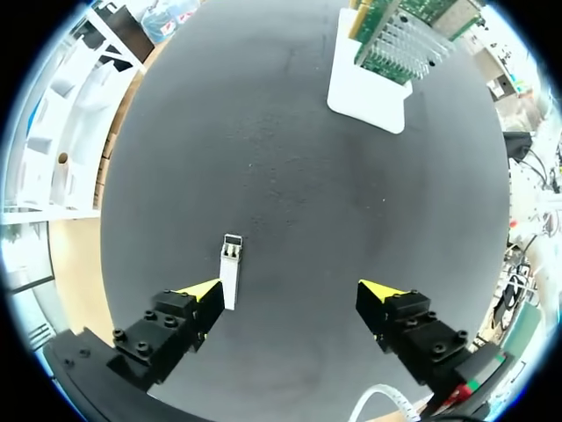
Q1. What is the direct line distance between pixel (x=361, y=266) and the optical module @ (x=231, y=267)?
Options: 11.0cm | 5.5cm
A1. 11.0cm

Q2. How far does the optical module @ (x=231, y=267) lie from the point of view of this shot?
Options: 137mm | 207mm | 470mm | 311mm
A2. 137mm

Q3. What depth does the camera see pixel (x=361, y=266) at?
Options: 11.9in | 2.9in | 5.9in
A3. 5.9in

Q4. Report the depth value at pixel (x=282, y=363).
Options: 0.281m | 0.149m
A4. 0.149m

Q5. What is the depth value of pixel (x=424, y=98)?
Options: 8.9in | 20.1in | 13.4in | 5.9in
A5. 5.9in

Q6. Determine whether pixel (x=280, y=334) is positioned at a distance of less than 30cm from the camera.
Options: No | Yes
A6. Yes

